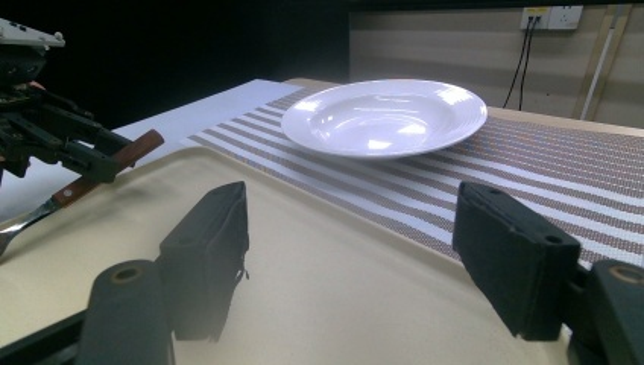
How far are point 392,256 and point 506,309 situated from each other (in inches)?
5.43

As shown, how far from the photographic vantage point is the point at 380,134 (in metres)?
0.363

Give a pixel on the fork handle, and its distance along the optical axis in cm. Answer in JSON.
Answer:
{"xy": [140, 145], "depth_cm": 29.9}

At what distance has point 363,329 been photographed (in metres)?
0.174

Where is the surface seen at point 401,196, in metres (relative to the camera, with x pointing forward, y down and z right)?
(0.273, 0.012, 0.066)

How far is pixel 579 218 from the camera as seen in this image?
0.229 metres

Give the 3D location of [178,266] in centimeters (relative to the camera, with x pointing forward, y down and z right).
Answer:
(6.5, 1.7, -2.8)

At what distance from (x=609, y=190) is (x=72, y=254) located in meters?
0.416

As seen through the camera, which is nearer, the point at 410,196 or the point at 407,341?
the point at 407,341

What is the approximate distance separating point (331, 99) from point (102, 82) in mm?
667

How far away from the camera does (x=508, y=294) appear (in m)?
0.076

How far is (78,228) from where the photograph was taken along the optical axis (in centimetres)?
28.2

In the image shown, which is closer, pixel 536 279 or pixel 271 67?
pixel 536 279

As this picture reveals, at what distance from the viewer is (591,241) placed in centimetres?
21.0

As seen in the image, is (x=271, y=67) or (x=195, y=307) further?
(x=271, y=67)

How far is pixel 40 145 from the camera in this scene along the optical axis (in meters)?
0.249

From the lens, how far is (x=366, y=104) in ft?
1.380

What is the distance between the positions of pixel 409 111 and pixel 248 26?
30.82 inches
